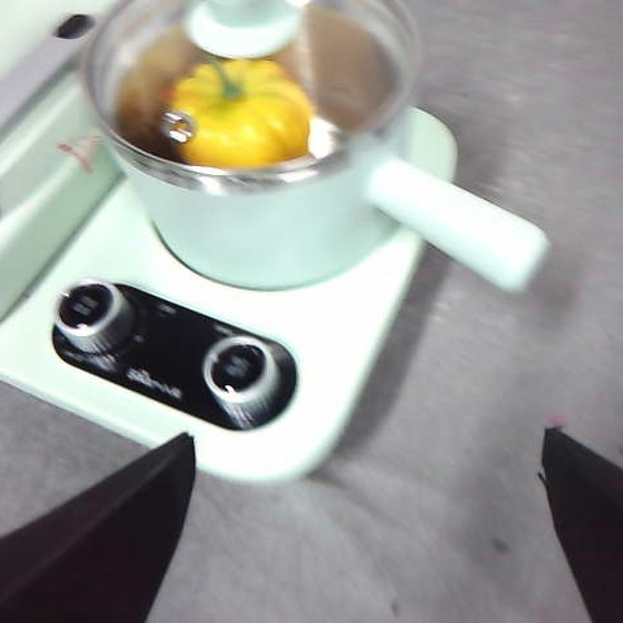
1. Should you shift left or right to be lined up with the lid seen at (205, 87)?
left
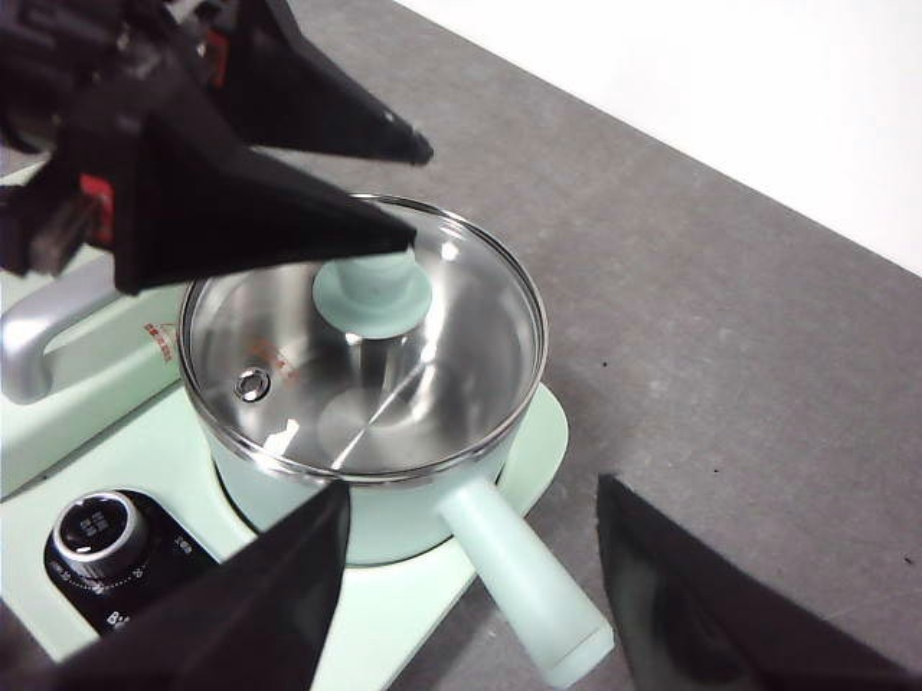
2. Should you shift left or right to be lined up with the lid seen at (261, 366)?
left
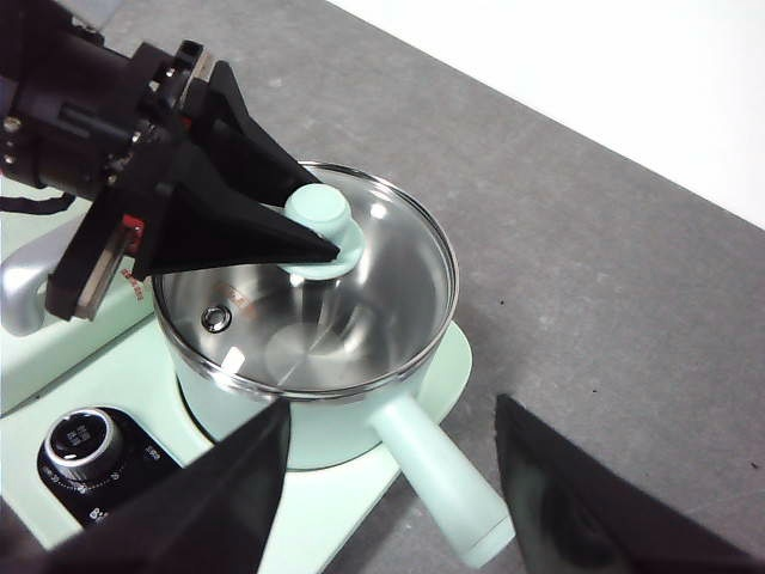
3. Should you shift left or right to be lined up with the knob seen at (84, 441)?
left
